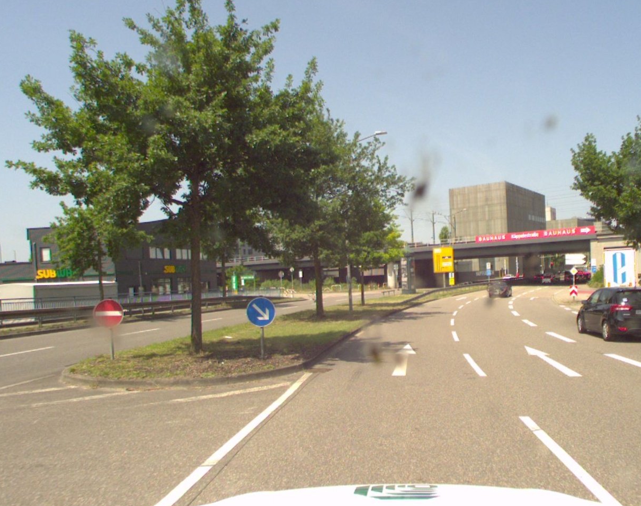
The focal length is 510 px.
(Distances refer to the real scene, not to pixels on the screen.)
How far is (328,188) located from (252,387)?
15855 millimetres

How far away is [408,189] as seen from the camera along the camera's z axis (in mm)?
25904

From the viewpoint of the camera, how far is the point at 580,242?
6735 cm

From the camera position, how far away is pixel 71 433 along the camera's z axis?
19.8 feet

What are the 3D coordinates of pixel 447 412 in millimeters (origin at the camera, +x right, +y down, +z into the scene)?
(1608, 1973, 6150)

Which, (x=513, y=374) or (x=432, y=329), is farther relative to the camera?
(x=432, y=329)

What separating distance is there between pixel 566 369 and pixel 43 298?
24263 millimetres

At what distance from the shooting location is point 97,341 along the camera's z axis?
57.8 feet

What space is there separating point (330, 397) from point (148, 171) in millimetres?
5251

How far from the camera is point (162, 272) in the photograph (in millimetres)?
49889

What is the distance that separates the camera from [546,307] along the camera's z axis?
31.0 metres

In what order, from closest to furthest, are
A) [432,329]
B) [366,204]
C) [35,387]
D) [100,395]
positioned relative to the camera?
1. [100,395]
2. [35,387]
3. [432,329]
4. [366,204]

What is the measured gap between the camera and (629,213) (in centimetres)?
1788

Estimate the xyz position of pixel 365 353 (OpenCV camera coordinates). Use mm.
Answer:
(1132, 2398, 12165)

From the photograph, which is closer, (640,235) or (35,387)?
(35,387)

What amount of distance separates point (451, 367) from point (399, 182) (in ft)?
54.3

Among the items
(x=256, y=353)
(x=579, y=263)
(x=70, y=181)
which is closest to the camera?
(x=70, y=181)

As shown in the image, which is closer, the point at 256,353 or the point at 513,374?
the point at 513,374

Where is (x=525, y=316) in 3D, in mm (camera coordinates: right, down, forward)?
(10154, 3105, 24009)

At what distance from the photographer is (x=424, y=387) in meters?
7.86

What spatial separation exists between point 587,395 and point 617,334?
729cm

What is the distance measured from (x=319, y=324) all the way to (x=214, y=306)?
1794 cm

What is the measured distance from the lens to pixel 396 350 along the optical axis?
1257cm
